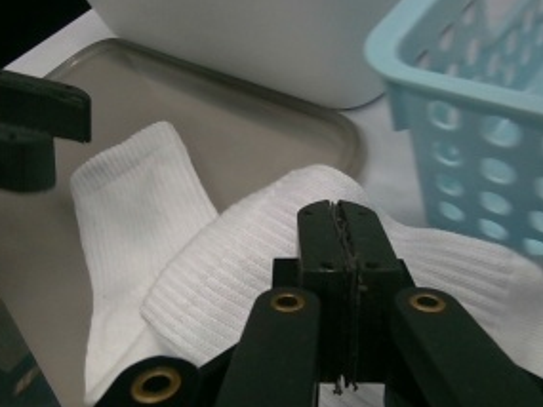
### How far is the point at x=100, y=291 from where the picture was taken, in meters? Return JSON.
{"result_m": 0.192}

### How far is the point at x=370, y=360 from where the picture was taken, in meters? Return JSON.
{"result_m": 0.076}

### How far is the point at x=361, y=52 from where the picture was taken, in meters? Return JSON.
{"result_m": 0.192}

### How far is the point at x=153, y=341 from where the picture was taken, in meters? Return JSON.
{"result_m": 0.161}

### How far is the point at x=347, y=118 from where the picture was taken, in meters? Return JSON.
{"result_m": 0.211}

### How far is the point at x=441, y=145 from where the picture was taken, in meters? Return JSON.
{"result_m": 0.118}

